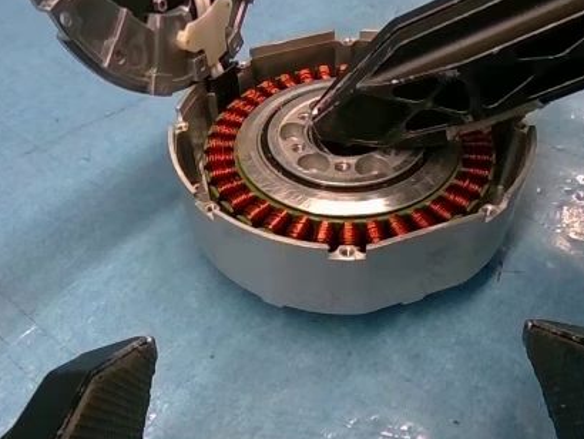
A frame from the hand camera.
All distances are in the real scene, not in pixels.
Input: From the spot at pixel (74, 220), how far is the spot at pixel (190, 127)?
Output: ~5.0 cm
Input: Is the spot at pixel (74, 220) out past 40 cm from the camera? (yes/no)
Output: no
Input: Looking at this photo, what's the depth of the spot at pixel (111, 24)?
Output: ~13.2 cm
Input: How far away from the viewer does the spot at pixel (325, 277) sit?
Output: ~12.7 cm
